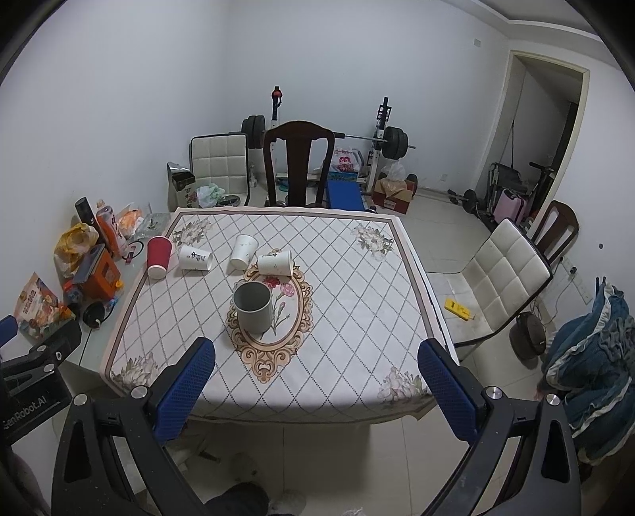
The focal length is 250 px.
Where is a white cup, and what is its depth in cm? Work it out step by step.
Position in the image: (245, 246)
Edge pixels: (238, 269), (249, 235)
Size in the image = √((249 - 238)² + (269 - 235)²) = 36 px
Actual size ≈ 10.4 cm
Depth = focal length × actual size / size in the image = 250 × 10.4 / 36 = 72.2 cm
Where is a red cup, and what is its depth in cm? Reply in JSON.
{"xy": [159, 246], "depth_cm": 63.8}
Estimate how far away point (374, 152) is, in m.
2.196
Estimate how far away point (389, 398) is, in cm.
47.2
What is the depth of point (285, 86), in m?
1.805
